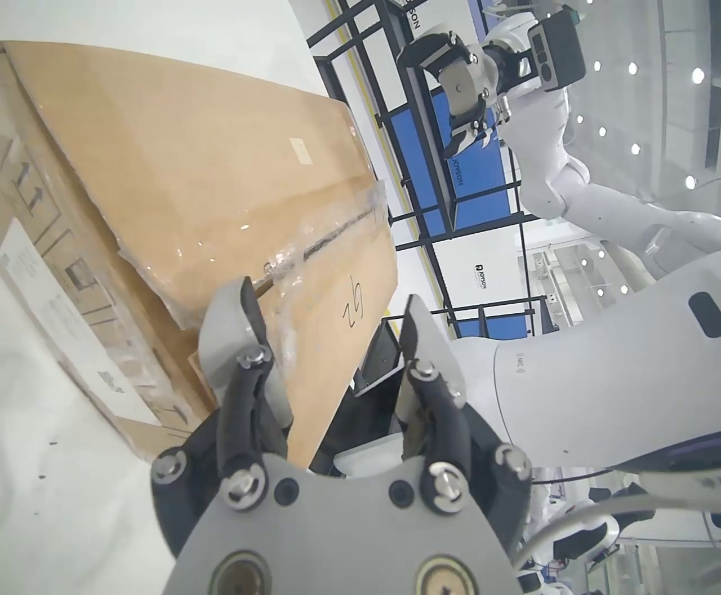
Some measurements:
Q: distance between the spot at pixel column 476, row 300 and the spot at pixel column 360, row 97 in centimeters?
Somewhere around 282 cm.
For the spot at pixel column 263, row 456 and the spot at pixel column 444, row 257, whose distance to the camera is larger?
The spot at pixel column 444, row 257 lies farther out.
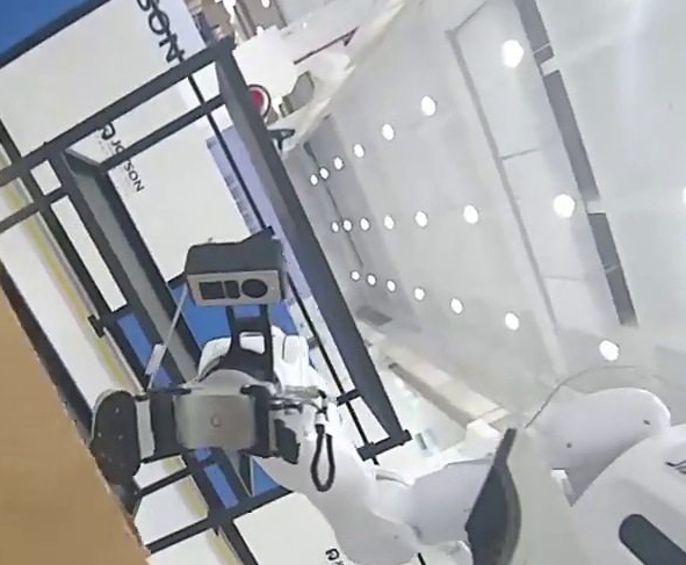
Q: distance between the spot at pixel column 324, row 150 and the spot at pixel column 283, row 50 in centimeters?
Somewhere around 144 cm.
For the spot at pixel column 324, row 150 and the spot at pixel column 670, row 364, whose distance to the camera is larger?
The spot at pixel column 324, row 150 lies farther out.
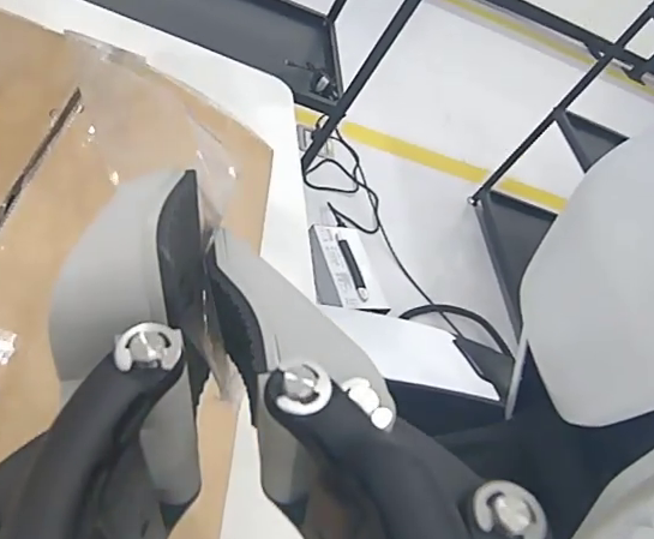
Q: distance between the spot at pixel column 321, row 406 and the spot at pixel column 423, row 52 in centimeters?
Somewhere around 263 cm.
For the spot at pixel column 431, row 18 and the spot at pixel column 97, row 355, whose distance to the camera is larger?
The spot at pixel column 431, row 18 lies farther out.
